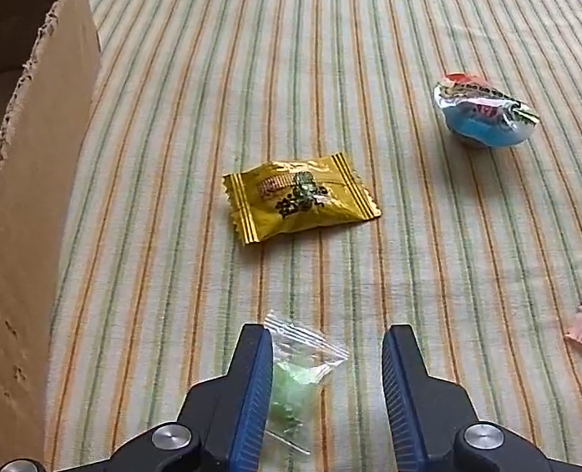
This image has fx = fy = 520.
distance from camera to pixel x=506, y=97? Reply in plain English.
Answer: Pixel x=506, y=97 sits about 175 mm away.
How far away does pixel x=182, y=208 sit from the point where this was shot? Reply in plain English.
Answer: The camera is 168 mm from pixel x=182, y=208.
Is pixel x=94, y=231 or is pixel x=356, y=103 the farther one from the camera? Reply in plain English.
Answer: I think pixel x=356, y=103.
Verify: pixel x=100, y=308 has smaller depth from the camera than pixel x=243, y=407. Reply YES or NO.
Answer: NO
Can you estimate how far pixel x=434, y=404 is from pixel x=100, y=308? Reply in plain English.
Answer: That's roughly 102 mm.
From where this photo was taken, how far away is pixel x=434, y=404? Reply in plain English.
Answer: I'd estimate 89 mm.
